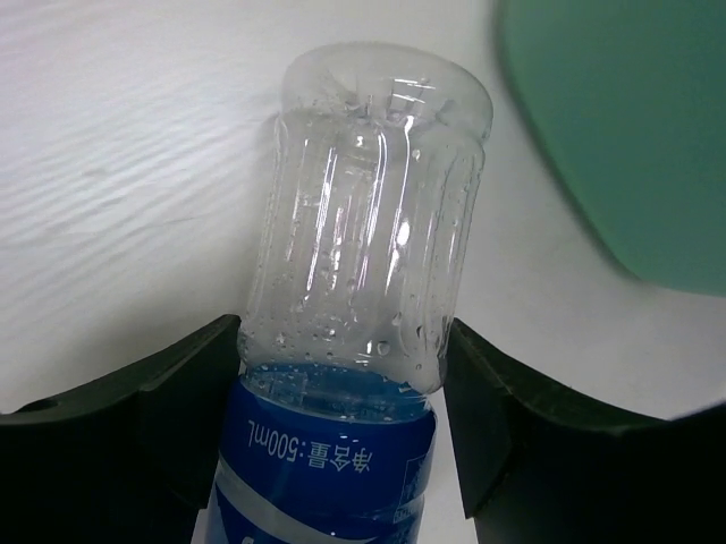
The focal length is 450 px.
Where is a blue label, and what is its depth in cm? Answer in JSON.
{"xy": [303, 478], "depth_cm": 10.4}
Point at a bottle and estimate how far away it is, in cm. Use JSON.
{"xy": [383, 125], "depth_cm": 16.2}
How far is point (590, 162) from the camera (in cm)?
18.0
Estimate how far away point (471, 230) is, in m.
0.183
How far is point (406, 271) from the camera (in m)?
0.161
